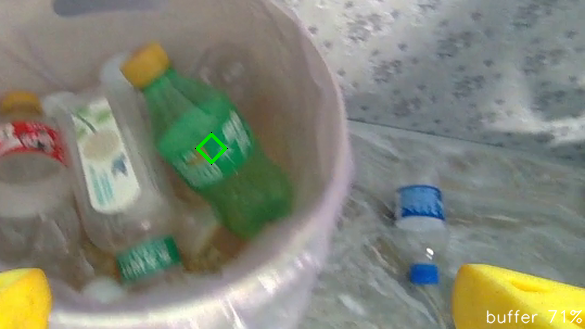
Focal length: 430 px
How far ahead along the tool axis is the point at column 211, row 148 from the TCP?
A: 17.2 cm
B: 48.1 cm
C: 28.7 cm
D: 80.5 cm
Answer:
A
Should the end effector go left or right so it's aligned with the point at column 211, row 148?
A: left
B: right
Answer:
A
